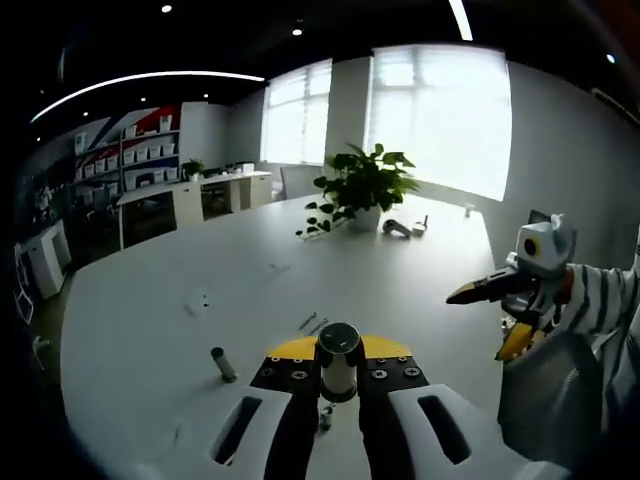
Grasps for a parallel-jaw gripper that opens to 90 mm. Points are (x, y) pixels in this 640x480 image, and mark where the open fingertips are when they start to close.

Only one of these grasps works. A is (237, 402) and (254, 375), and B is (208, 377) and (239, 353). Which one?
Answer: B

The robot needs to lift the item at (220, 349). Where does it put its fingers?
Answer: [[211, 369], [235, 359]]

